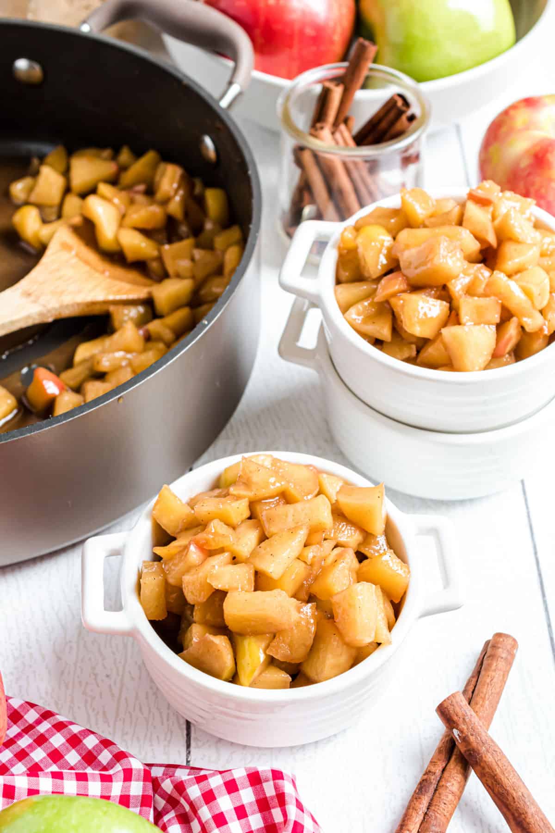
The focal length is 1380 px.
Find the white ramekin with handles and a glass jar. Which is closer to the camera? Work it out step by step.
White ramekin with handles: at (265, 705), depth ≈ 46.6 cm
Glass jar: at (344, 163), depth ≈ 65.6 cm
Compare the depths: 46.6 < 65.6
Answer: white ramekin with handles
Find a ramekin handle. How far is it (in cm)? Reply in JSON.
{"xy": [445, 563], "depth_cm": 50.1}
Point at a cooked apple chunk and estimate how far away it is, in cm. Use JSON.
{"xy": [260, 612], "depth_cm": 46.8}
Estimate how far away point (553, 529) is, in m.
0.586
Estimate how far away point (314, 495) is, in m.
0.512
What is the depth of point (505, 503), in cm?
59.5
